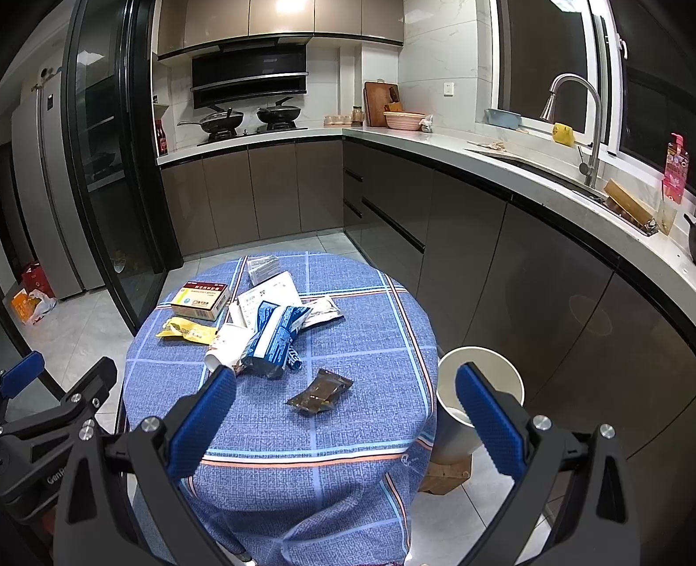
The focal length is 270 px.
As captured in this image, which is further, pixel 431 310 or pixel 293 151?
pixel 293 151

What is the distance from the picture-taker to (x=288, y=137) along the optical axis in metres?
1.537

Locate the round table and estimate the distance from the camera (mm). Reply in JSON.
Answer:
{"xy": [276, 441], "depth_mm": 286}

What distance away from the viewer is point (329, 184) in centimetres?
182.0

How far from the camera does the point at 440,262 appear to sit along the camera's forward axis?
3.149ft

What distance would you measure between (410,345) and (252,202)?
1.627 m

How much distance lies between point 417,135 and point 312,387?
1.470 m

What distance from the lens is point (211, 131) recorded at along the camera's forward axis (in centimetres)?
151.4

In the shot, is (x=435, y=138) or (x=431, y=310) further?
(x=435, y=138)

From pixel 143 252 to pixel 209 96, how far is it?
125.8cm

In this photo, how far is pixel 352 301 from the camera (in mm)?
512

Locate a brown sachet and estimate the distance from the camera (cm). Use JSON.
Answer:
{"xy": [320, 390], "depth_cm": 32.2}

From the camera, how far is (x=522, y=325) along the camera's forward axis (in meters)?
0.618

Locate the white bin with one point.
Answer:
(499, 381)

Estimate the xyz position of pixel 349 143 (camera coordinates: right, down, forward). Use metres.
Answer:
(0.009, -0.888, 1.565)

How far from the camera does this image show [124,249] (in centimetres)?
110.1

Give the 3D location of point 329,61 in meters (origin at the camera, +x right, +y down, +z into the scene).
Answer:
(-0.152, -1.827, 1.692)

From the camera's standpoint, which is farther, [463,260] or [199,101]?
[199,101]

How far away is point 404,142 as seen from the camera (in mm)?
971

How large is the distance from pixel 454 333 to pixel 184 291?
885mm
